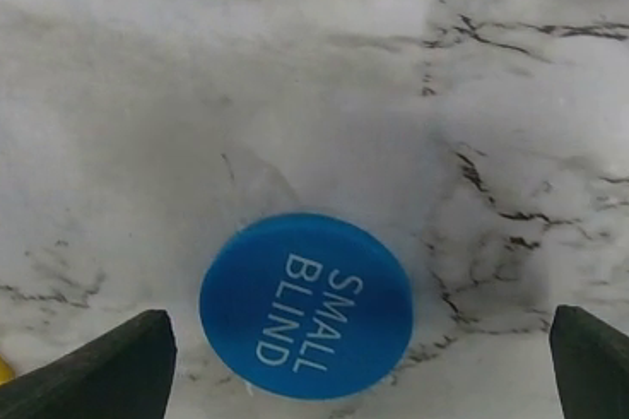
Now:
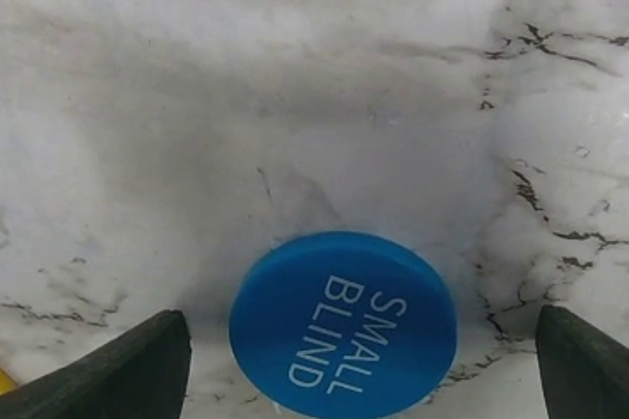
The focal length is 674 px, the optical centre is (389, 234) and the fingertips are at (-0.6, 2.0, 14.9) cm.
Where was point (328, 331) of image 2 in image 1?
[291, 309]
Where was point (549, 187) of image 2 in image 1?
[492, 169]
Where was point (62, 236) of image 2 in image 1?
[46, 220]
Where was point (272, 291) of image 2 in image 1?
[238, 270]
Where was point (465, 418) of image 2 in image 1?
[429, 399]
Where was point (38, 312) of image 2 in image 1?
[25, 293]
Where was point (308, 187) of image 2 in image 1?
[268, 171]
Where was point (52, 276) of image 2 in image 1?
[37, 258]
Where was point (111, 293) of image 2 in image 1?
[92, 274]
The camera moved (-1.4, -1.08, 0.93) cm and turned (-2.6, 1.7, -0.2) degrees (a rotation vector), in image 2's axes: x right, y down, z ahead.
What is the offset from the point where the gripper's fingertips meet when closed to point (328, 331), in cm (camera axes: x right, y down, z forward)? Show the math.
In image 1: (291, 309)
Lens distortion: small
Without the rotation = (291, 309) rotated by (2.6, -1.7, 0.2) degrees = (271, 278)
Shift in x = 271 − 328 = -57 px
Pixels from centre = 271 − 389 = -118 px
Depth = (focal length × move right − pixels from centre × move ahead) / shift = (674 × (-1.4) − (-118) × 0.93) / (-57) = (-943.6 − (-109.74)) / (-57) = -833.86 / (-57) = 14.6 cm
Right of the camera = (x − centre x) × depth / focal length = (328 − 389) × 14.6 / 674 = -1.3 cm
Down from the camera = (y − centre y) × depth / focal length = (331 − 234) × 14.6 / 674 = 2.1 cm
Offset = (right, down, depth) − fingertips = (-1.3, 2.1, 14.6) − (-0.6, 2.0, 14.9) = (-0.7, 0.1, -0.3) cm
Is that point where the fingertips would close? yes
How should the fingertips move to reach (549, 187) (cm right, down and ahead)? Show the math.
In image 1: (492, 169)
Lens distortion: small
Without the rotation = (492, 169) rotated by (2.6, -1.7, 0.2) degrees = (472, 139)
Shift in x = 472 − 549 = -77 px
Pixels from centre = 472 − 389 = 83 px
Depth = (focal length × move right − pixels from centre × move ahead) / shift = (674 × (-1.4) − 83 × 0.93) / (-77) = (-943.6 − 77.19) / (-77) = -1020.79 / (-77) = 13.3 cm
Right of the camera = (x − centre x) × depth / focal length = (549 − 389) × 13.3 / 674 = 3.2 cm
Down from the camera = (y − centre y) × depth / focal length = (187 − 234) × 13.3 / 674 = -0.9 cm
Offset = (right, down, depth) − fingertips = (3.2, -0.9, 13.3) − (-0.6, 2.0, 14.9) = (3.8, -2.9, -1.6) cm
Is that point where the fingertips would close? no
